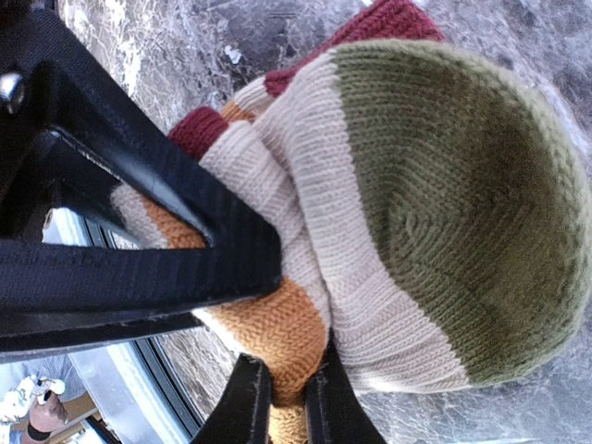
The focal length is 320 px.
How distant is the spot at pixel (203,215) from the spot at pixel (374,347) in centimeters? Use a full sentence. The spot at pixel (203,215) lies at a distance from the spot at pixel (374,347) of about 4.7 cm.
what depth is the spot at pixel (374,347) at
Use centimeters. Use a full sentence. The distance from the camera to the spot at pixel (374,347) is 6.7 cm.
What's the camera's distance to the spot at pixel (466,235) in centimeters? Use a full sentence. As far as I can tell, the spot at pixel (466,235) is 5.2 cm from the camera.
